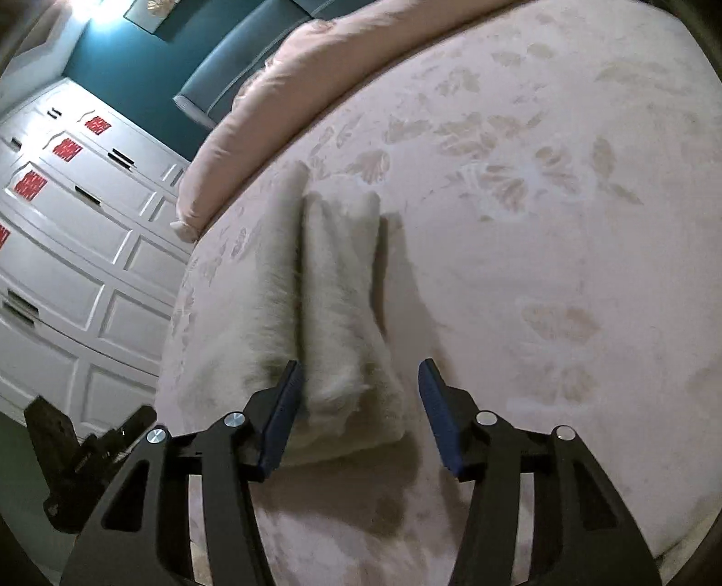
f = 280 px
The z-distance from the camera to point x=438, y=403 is 9 cm.
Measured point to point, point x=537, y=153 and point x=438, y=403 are 22 cm apart.
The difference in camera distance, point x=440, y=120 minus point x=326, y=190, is -9 cm.
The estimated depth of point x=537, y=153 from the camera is 18 cm.
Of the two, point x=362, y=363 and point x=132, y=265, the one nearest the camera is point x=362, y=363.
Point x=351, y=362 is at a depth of 14 cm.
